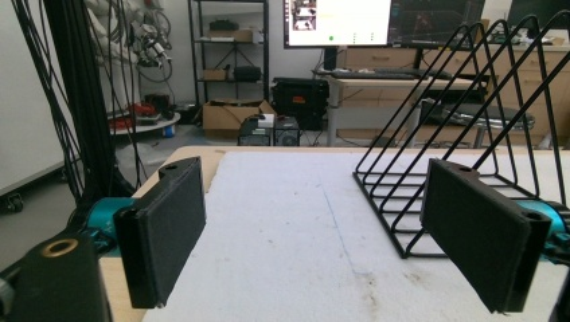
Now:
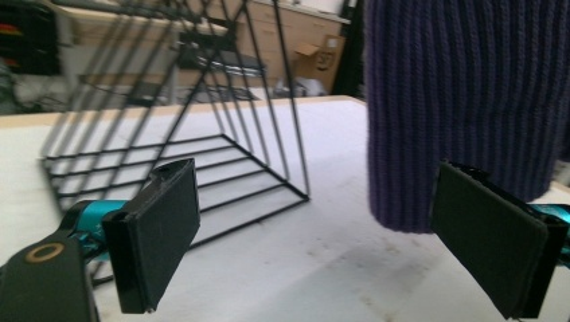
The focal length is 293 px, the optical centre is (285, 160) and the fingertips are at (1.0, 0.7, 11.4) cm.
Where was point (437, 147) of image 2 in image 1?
out of view
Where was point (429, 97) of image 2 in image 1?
out of view
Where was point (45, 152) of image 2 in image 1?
[357, 168]
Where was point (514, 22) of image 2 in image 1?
out of view
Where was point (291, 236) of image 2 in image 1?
out of view
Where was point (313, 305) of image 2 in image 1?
out of view
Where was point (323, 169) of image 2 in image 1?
out of view
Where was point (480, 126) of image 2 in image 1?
out of view
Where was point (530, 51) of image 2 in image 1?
out of view
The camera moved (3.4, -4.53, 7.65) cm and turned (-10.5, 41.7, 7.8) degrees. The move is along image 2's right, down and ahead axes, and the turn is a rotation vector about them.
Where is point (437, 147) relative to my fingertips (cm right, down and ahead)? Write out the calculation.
In image 1: out of view, so can't triangulate
Estimated depth: about 17.2 cm
Right of the camera = (x - centre x) * depth / focal length = (437 - 285) * 17.2 / 293 = 8.9 cm
Down from the camera = (y - centre y) * depth / focal length = (147 - 160) * 17.2 / 293 = -0.8 cm
From the fingertips = (right, down, depth) - fingertips = (8.9, -0.8, 17.2) - (1.0, 0.7, 11.4) = (7.9, -1.5, 5.8) cm
Between the fingers? no
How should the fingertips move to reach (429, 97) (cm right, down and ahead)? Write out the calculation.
In image 1: out of view, so can't triangulate
Estimated depth: about 16.2 cm
Right of the camera = (x - centre x) * depth / focal length = (429 - 285) * 16.2 / 293 = 8.0 cm
Down from the camera = (y - centre y) * depth / focal length = (97 - 160) * 16.2 / 293 = -3.5 cm
From the fingertips = (right, down, depth) - fingertips = (8.0, -3.5, 16.2) - (1.0, 0.7, 11.4) = (7.0, -4.2, 4.8) cm
Between the fingers? no
